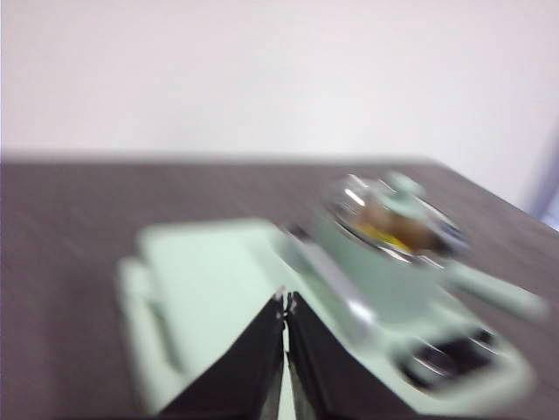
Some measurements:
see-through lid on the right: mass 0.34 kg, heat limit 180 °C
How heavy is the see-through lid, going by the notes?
The see-through lid has a mass of 0.34 kg.
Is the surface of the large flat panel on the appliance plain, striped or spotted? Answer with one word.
Plain
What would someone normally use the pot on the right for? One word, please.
Cooking
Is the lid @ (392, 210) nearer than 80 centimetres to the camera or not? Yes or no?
yes
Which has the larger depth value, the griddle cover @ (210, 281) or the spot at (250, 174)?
Looking at the griddle cover @ (210, 281) and the spot at (250, 174), the one further back is the spot at (250, 174).
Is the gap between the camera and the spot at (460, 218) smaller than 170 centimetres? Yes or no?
yes
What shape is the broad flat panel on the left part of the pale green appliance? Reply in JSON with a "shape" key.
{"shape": "rectangular"}
